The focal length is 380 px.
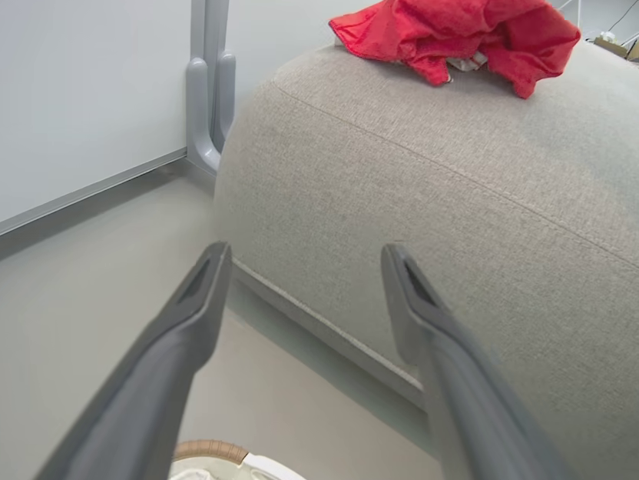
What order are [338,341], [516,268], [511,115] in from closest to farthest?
[516,268]
[511,115]
[338,341]

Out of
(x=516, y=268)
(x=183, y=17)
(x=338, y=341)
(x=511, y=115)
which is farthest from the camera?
(x=183, y=17)

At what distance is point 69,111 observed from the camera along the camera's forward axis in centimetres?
45.2

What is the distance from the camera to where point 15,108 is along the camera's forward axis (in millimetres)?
396

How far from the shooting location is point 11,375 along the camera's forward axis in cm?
39.6

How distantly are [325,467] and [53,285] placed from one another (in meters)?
0.430

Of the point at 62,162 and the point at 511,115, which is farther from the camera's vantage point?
the point at 62,162

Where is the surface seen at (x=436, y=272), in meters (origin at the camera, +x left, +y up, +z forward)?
(-0.100, -0.028, 0.324)

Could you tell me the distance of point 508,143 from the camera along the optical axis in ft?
1.069

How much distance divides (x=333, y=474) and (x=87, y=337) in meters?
0.343

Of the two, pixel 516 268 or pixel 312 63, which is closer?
pixel 516 268

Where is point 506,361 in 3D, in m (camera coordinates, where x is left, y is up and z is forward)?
(-0.161, -0.104, 0.328)

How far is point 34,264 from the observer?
0.502 metres

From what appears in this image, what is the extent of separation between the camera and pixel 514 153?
0.319m

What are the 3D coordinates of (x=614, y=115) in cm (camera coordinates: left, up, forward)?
(-32.0, 13.4, 40.9)

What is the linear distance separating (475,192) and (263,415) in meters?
0.345

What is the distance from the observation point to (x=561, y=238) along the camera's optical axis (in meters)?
0.292

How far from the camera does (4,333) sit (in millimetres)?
425

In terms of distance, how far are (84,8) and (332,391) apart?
561mm

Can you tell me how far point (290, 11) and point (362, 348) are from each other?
2.140 ft

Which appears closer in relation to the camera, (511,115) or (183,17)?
(511,115)

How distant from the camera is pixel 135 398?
5.9 cm

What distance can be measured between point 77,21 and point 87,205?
309mm
